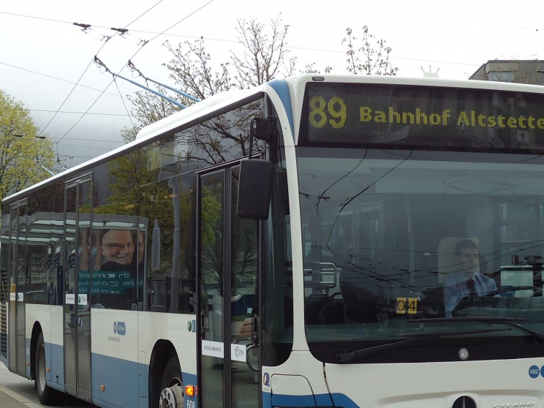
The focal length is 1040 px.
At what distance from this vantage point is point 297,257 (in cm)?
680

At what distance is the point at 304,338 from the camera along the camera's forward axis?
6728 mm

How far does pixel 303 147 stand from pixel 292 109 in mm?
273

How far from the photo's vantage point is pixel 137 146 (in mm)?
10320

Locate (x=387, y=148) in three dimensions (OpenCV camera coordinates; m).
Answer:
(0.80, -0.38, 7.19)

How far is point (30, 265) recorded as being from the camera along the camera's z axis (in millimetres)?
14830

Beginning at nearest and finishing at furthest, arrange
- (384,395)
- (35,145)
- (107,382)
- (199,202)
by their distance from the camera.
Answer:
(384,395) < (199,202) < (107,382) < (35,145)

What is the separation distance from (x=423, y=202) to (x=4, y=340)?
11546mm

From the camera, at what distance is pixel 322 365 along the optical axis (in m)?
6.74

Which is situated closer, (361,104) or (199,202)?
(361,104)

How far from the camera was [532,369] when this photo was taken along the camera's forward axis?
7.19m

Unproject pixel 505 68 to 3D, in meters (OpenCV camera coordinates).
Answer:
(12.98, -7.54, 57.60)

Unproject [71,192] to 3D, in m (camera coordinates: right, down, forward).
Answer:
(-2.41, -0.13, 12.64)

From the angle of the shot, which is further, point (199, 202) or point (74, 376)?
point (74, 376)

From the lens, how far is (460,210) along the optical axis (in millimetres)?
7153

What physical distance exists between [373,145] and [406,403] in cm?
178

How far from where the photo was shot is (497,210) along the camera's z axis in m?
7.25

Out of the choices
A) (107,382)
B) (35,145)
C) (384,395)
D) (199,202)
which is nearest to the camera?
(384,395)

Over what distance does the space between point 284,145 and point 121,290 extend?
400cm

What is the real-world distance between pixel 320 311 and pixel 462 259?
1.07m

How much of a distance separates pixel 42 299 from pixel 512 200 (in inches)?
331

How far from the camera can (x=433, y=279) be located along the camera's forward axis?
697 cm

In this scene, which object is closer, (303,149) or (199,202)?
(303,149)
